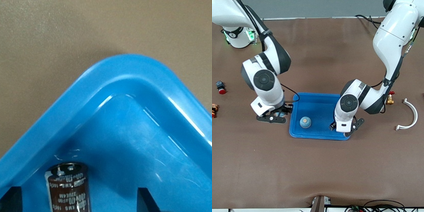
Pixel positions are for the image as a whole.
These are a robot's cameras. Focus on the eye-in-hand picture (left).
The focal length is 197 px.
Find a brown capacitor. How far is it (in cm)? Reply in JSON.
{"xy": [70, 200], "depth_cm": 12.8}
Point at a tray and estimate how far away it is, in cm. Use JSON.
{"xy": [131, 66], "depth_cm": 10.8}
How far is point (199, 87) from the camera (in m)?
0.140
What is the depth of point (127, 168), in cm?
15.2
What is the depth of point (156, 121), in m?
0.142
